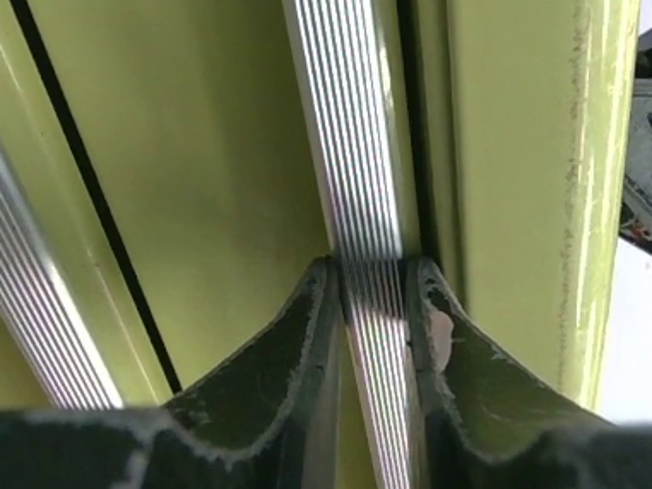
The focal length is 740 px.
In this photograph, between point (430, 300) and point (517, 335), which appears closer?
point (430, 300)

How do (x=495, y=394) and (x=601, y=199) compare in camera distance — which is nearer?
(x=495, y=394)

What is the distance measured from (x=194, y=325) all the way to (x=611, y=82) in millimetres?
103

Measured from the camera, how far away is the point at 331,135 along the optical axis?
126 millimetres

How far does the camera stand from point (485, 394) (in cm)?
8.2

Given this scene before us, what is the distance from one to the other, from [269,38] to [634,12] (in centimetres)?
6.3

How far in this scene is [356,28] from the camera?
0.378ft

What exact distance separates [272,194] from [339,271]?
0.079ft

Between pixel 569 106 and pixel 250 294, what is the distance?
7.9cm

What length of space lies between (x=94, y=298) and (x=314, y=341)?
7.2 centimetres

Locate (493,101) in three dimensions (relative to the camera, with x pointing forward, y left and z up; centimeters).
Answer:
(12.4, -2.9, 2.5)

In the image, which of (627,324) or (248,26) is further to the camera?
(627,324)

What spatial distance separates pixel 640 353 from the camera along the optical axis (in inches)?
24.89

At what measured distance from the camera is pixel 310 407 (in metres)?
0.08

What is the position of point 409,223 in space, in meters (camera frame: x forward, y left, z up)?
(0.139, -0.016, 0.004)

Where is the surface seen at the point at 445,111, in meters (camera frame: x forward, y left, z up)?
(0.128, -0.021, 0.023)

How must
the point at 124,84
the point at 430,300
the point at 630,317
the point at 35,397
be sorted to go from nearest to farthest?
the point at 430,300 < the point at 124,84 < the point at 35,397 < the point at 630,317

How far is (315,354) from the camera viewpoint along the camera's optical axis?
98 mm

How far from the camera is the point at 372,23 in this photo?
0.12m

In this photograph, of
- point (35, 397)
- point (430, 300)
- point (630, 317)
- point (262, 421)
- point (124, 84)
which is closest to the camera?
point (262, 421)

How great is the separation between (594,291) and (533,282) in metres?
0.01

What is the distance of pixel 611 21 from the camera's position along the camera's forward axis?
0.12 m

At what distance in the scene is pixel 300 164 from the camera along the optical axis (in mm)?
146
